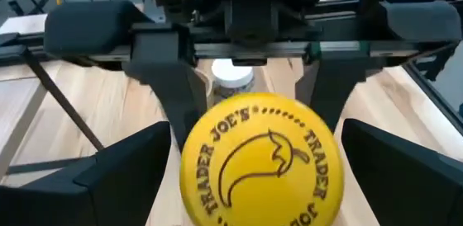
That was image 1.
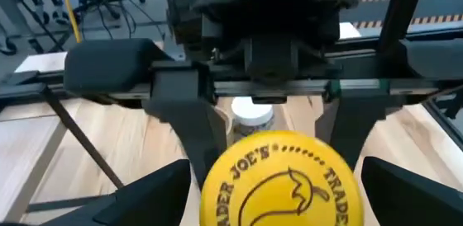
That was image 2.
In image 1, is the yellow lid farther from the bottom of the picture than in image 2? yes
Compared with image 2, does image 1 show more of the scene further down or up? down
